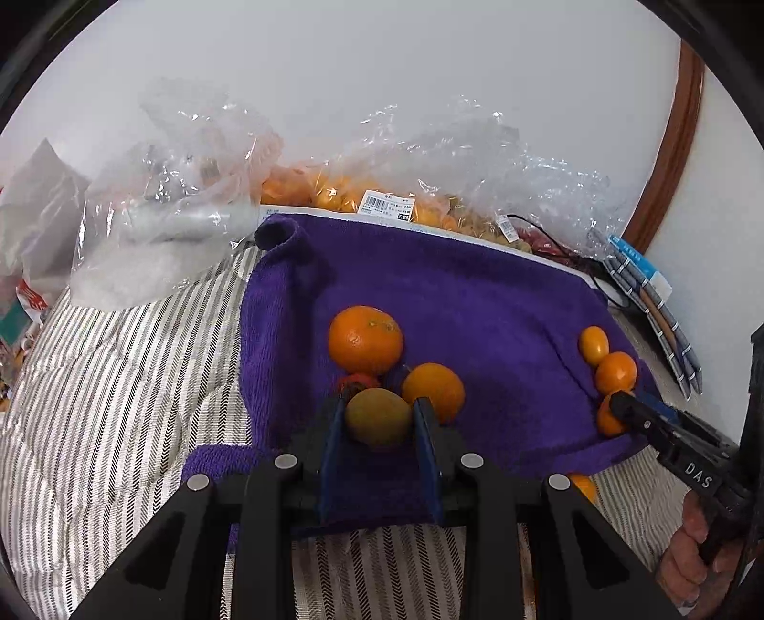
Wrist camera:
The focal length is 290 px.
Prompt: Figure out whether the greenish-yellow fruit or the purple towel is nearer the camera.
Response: The greenish-yellow fruit

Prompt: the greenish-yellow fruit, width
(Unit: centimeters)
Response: 3 cm

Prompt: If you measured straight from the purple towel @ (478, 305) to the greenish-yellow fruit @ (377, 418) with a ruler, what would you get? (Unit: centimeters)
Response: 17 cm

